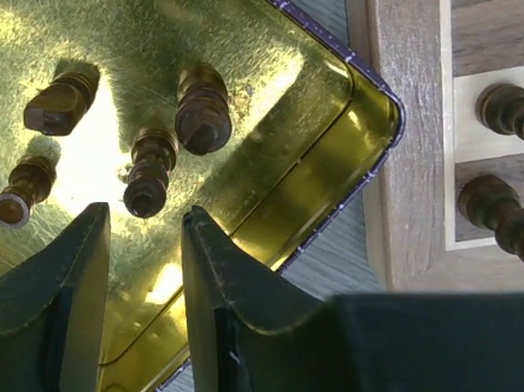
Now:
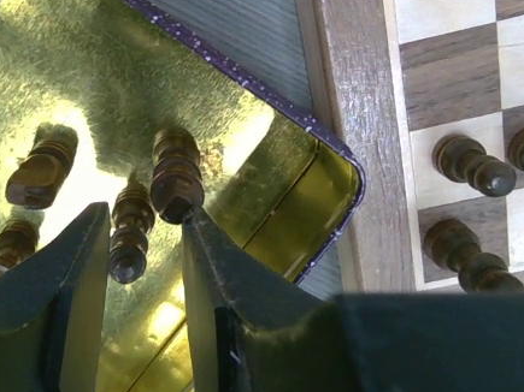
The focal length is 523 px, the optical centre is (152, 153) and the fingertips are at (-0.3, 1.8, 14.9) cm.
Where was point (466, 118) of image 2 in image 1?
[517, 66]
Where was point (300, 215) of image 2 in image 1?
[328, 164]
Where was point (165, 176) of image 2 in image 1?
[192, 106]
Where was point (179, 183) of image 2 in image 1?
[206, 112]
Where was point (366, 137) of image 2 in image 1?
[406, 82]
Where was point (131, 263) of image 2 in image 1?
[150, 196]
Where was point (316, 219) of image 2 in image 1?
[345, 168]
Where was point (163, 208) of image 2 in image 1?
[188, 137]
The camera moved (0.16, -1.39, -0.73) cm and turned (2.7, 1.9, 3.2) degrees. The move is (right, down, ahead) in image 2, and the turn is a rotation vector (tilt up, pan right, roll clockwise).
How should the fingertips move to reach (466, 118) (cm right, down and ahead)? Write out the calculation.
In image 1: (517, 66)
Lens distortion: small
Without the rotation = (517, 66) rotated by (-2.7, -1.9, -3.2) degrees = (485, 74)
Parallax in y = 74 - 118 = -44 px
Pixels from centre = 74 - 153 = -79 px
Depth = (focal length * move down - pixels from centre * move ahead) / parallax = (523 * (-1.39) - (-79) * (-0.73)) / (-44) = (-726.97 - 57.67) / (-44) = -784.64 / (-44) = 17.8 cm
Right of the camera = (x - centre x) * depth / focal length = (466 - 152) * 17.8 / 523 = 10.7 cm
Down from the camera = (y - centre y) * depth / focal length = (118 - 153) * 17.8 / 523 = -1.2 cm
Offset = (right, down, depth) - fingertips = (10.7, -1.2, 17.8) - (-0.3, 1.8, 14.9) = (11.0, -3.0, 2.9) cm
Between the fingers? no
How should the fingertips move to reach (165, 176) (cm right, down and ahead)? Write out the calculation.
In image 1: (192, 106)
Lens distortion: small
Without the rotation = (192, 106) rotated by (-2.7, -1.9, -3.2) degrees = (173, 129)
Parallax in y = 129 - 176 = -47 px
Pixels from centre = 129 - 153 = -24 px
Depth = (focal length * move down - pixels from centre * move ahead) / parallax = (523 * (-1.39) - (-24) * (-0.73)) / (-47) = (-726.97 - 17.52) / (-47) = -744.49 / (-47) = 15.8 cm
Right of the camera = (x - centre x) * depth / focal length = (165 - 152) * 15.8 / 523 = 0.4 cm
Down from the camera = (y - centre y) * depth / focal length = (176 - 153) * 15.8 / 523 = 0.7 cm
Offset = (right, down, depth) - fingertips = (0.4, 0.7, 15.8) - (-0.3, 1.8, 14.9) = (0.7, -1.1, 0.9) cm
Between the fingers? maybe
